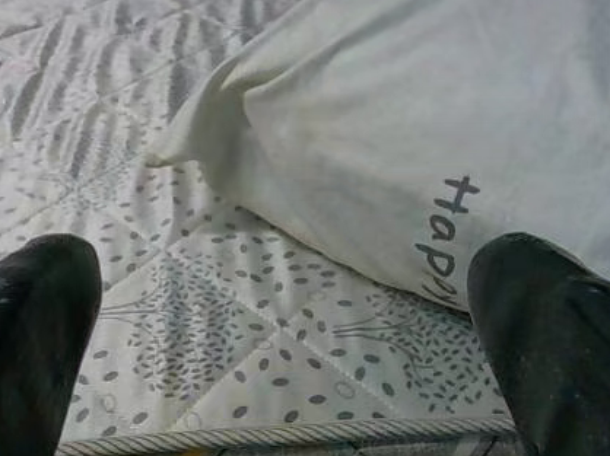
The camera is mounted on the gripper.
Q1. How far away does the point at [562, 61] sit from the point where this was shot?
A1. 11.9 in.

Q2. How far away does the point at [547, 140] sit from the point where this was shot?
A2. 11.2 in.

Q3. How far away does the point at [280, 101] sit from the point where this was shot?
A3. 13.9 in.

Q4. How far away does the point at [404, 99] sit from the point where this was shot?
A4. 12.6 in.

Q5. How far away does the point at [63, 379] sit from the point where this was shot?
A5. 3.3 in.

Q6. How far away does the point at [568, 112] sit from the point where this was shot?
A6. 11.3 in.

